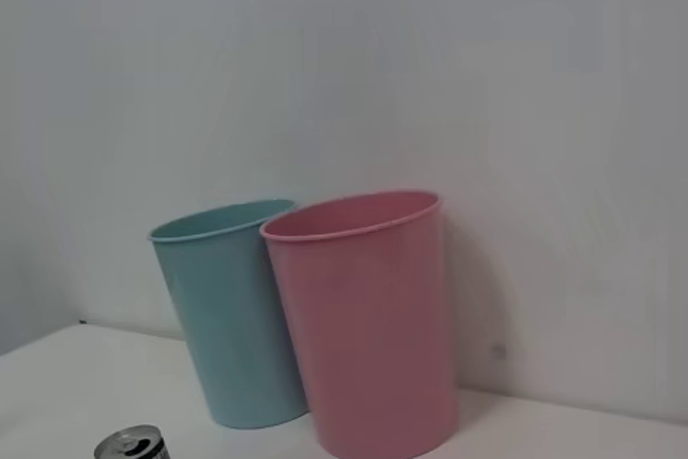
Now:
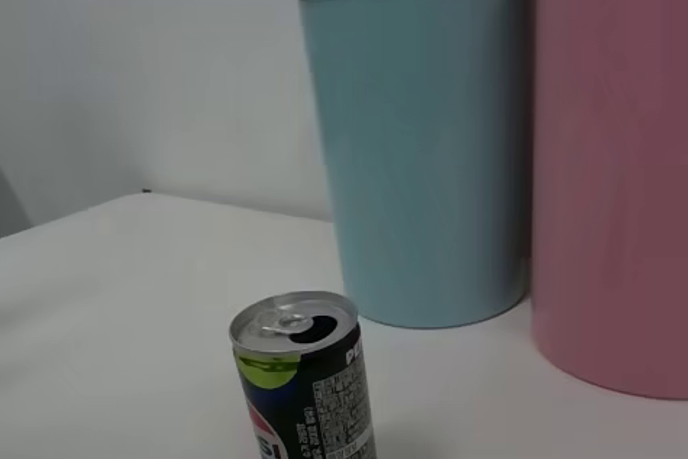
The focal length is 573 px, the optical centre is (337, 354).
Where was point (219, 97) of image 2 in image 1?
[130, 257]
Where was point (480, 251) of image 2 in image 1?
[278, 378]
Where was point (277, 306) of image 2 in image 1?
[121, 436]
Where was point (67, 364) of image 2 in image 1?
out of view
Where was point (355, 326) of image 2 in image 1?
[160, 442]
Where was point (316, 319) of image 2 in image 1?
[140, 441]
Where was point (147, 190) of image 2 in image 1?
[82, 321]
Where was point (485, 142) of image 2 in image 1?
[266, 317]
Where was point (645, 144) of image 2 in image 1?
[319, 332]
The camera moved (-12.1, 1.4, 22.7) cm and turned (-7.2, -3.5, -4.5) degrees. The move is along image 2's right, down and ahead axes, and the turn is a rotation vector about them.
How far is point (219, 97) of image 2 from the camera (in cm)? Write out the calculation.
Match in image 1: (130, 257)
Lens distortion: small
Without the rotation = (130, 257) rotated by (7.2, 3.5, 4.5) degrees = (174, 169)
Shift in y = 169 - 97 = 72 px
Pixels from centre = 169 - 354 = -185 px
Depth = (focal length * move down - pixels from centre * move ahead) / shift = (573 * 1.4 - (-185) * 22.7) / 72 = (802.2 - (-4199.5)) / 72 = 5001.7 / 72 = 69.5 cm
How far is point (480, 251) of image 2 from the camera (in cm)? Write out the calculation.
Match in image 1: (278, 378)
Lens distortion: small
Without the rotation = (278, 378) rotated by (7.2, 3.5, 4.5) degrees = (314, 303)
Shift in x = 314 - 480 = -166 px
Pixels from centre = 314 - 337 = -23 px
Depth = (focal length * move right - pixels from centre * move ahead) / shift = (573 * (-12.1) - (-23) * 22.7) / (-166) = (-6933.3 - (-522.1)) / (-166) = -6411.2 / (-166) = 38.6 cm
